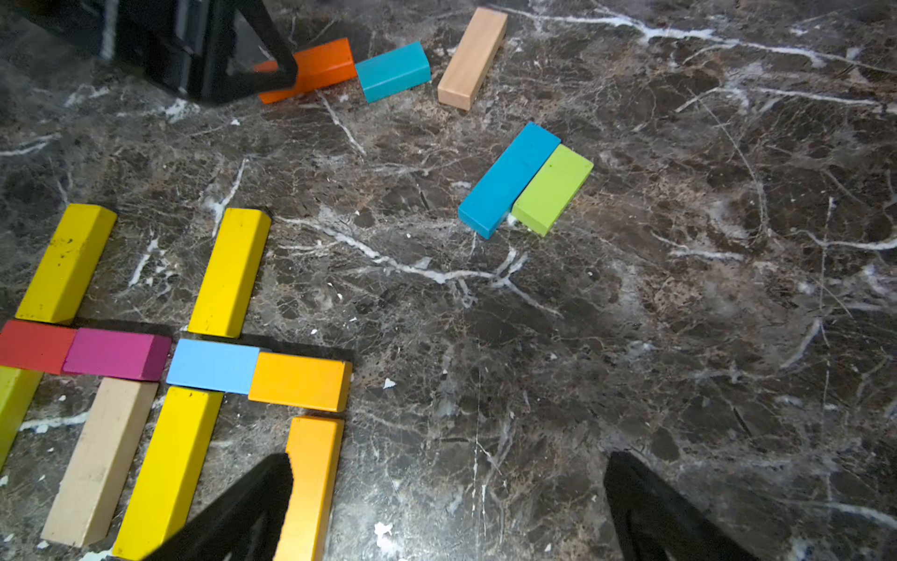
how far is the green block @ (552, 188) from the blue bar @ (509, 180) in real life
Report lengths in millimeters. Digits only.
32
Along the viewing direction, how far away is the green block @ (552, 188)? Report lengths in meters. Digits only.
0.23
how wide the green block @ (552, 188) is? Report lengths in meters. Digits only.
0.03
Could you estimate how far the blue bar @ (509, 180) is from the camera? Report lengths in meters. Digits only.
0.23
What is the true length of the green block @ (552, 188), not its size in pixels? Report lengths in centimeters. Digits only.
6
